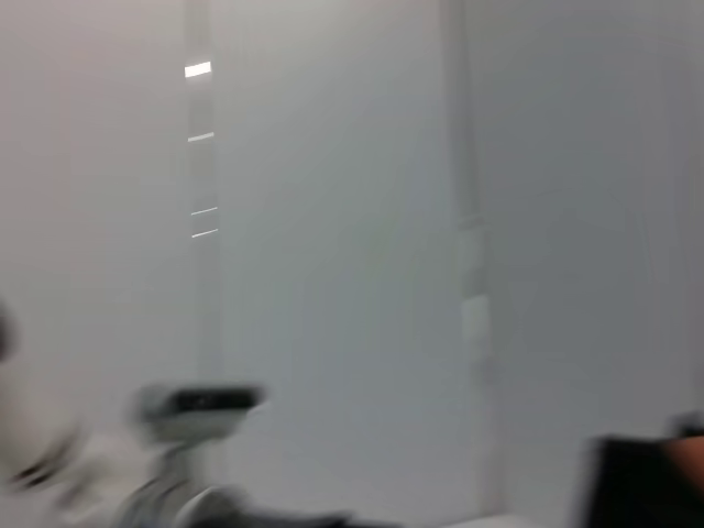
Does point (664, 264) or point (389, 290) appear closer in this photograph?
point (664, 264)

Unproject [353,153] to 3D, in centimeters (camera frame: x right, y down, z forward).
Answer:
(-0.7, -14.6, 86.6)

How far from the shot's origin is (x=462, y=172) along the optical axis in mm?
882

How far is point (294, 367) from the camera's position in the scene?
0.82m

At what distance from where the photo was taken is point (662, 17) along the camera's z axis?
0.66 m

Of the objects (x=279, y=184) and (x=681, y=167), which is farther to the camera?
(x=279, y=184)

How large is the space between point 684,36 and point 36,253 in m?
0.74

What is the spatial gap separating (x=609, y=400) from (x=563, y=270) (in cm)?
15.6

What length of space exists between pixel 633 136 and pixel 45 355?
27.63 inches

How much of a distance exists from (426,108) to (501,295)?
26.6cm

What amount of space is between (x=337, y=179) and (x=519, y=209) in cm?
23.6

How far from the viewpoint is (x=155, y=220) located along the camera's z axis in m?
0.83

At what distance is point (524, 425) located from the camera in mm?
843

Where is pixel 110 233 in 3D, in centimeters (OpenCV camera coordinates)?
(-30.4, -3.9, 81.9)

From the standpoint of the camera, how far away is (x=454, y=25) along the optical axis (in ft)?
2.98

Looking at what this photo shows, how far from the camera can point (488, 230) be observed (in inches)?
34.75

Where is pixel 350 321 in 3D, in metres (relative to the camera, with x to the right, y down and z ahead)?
(-0.011, 0.071, 0.839)

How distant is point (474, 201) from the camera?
34.62 inches

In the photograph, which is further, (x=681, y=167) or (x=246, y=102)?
(x=246, y=102)

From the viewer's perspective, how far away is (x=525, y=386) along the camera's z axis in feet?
2.75

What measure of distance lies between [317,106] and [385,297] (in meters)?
0.26
